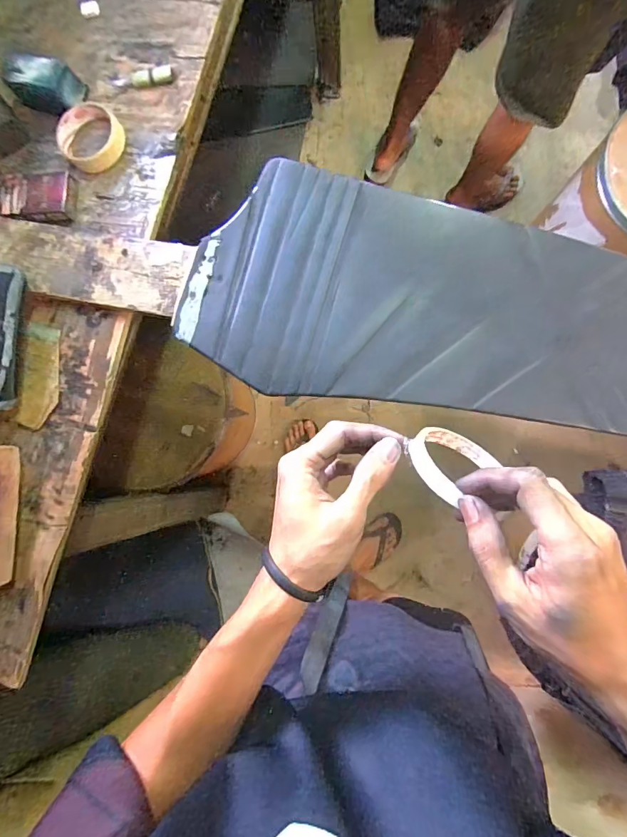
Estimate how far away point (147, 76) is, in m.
0.568
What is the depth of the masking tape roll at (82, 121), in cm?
57.0
